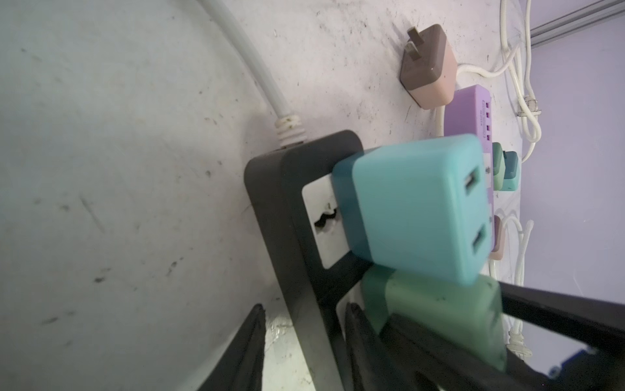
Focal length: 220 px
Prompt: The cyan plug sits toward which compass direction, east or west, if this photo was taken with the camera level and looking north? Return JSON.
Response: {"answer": "east"}

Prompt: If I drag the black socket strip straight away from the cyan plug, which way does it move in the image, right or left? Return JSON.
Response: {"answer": "left"}

